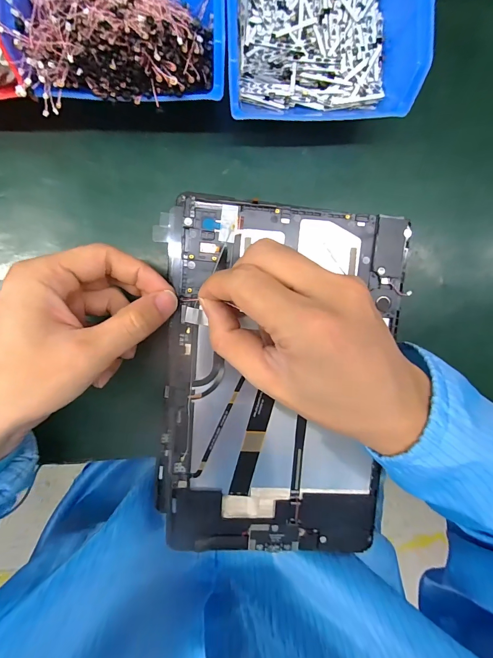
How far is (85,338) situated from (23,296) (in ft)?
0.123

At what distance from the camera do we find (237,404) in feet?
0.751

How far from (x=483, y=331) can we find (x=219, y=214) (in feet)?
0.841

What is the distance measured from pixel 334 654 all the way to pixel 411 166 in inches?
14.47

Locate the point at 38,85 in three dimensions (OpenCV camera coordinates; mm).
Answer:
(-127, -149, 200)

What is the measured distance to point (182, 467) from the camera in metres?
0.229

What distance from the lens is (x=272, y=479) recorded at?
0.781ft

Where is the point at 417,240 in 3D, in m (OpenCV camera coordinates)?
(0.146, -0.075, 0.279)

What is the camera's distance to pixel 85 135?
0.850ft

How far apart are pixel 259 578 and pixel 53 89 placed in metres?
0.385

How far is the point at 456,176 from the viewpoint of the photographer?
0.278 m

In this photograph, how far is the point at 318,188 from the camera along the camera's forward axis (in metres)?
0.269

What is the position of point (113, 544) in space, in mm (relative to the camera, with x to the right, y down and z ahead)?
(-96, 156, 237)

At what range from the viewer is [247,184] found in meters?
0.265

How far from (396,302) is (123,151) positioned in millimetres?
240

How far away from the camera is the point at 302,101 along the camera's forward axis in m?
0.239

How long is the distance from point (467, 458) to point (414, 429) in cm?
3.7

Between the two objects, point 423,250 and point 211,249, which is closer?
point 211,249

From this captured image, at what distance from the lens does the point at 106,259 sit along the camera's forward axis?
0.197 metres

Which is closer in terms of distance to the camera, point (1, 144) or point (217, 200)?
point (217, 200)

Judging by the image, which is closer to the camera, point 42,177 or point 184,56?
point 184,56
